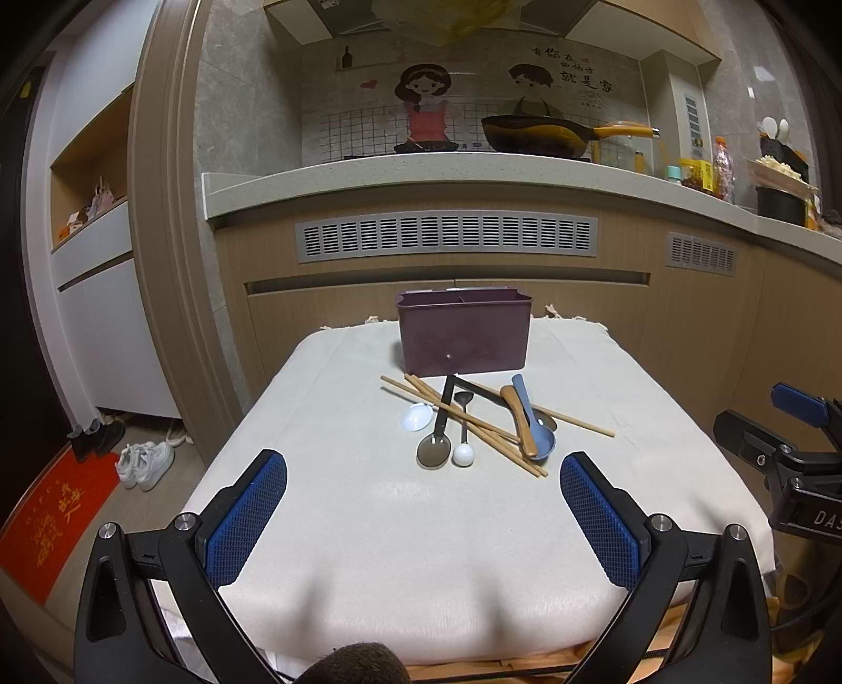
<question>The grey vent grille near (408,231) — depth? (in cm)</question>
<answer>It's about 56.6 cm away.</answer>
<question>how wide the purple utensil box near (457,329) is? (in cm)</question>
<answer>I'd say 18.1 cm.</answer>
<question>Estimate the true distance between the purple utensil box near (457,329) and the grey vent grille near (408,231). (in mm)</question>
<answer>Around 243 mm.</answer>
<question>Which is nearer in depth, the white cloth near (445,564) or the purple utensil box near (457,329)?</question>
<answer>The white cloth is nearer the lens.</answer>
